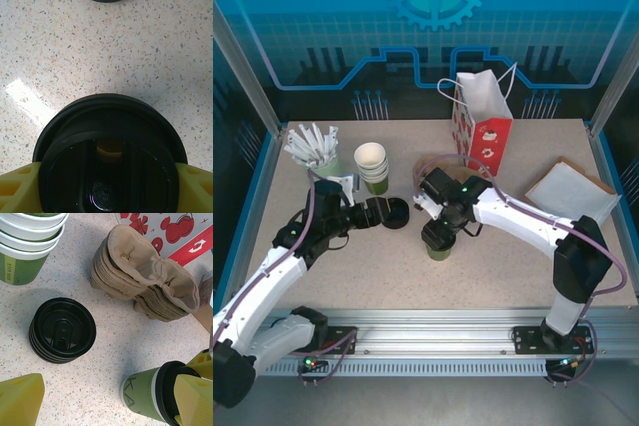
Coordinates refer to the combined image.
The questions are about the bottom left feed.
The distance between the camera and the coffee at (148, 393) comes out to 232 millimetres.
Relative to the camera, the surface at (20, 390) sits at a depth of 72 millimetres.
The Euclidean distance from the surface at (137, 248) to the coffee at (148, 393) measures 246 millimetres.
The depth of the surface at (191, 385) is 76 millimetres.
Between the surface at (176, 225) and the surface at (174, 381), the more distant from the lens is the surface at (176, 225).
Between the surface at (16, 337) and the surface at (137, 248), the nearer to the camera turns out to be the surface at (16, 337).
